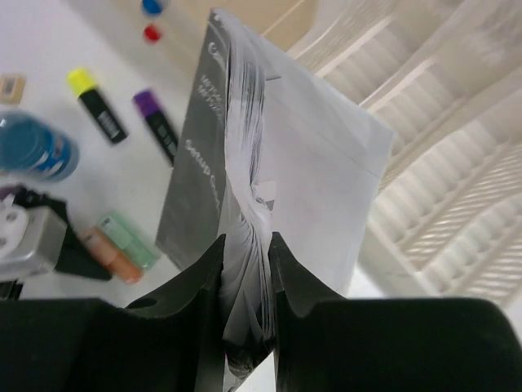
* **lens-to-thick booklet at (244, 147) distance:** 15 centimetres
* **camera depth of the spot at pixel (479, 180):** 40 centimetres
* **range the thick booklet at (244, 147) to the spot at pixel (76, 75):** 35 centimetres
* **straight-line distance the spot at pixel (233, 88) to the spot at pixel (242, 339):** 11 centimetres
